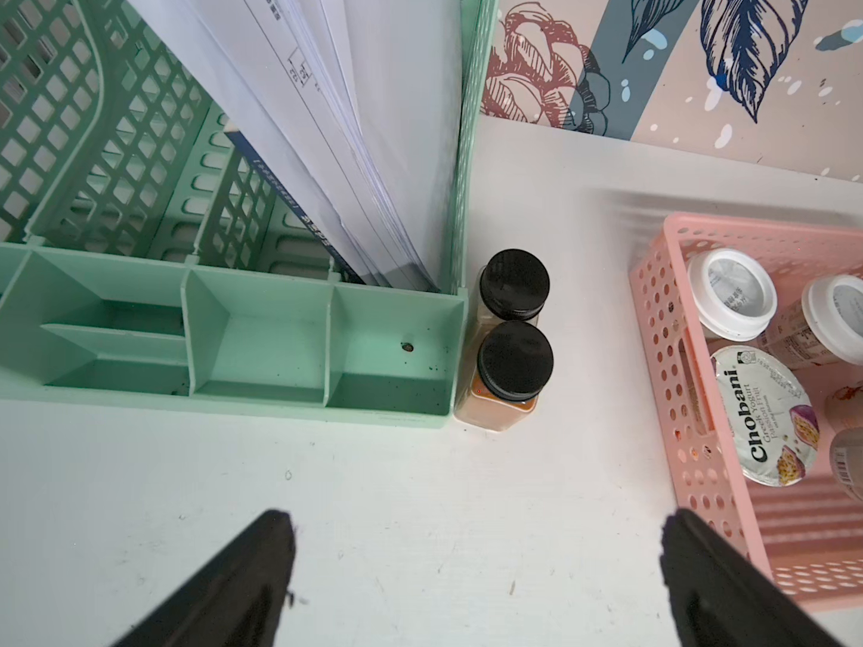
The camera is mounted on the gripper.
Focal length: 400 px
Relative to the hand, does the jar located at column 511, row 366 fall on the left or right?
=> Pretty sure it's right.
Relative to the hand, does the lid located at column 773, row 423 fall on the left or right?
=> Pretty sure it's right.
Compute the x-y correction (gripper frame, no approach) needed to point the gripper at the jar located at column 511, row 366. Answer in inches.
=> Aligning the claw with the jar located at column 511, row 366 in the gripper's frame takes 0.7 in right and 1.8 in down.
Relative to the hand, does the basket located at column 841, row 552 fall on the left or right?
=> Pretty sure it's right.
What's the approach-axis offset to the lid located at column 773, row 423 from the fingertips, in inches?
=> Roughly 6.4 in ahead of the tips.
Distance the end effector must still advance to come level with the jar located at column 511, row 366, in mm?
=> Still 123 mm.
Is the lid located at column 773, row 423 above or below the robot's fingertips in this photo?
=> In the photo, the lid located at column 773, row 423 is above the robot's fingertips.
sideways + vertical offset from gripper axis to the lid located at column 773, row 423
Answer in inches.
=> Move the gripper 8.6 in right and 4.9 in down.
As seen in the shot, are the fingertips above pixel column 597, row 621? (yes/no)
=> Yes.
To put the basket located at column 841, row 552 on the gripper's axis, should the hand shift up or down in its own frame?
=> Shift down.
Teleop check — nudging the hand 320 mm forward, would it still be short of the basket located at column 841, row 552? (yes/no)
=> No.
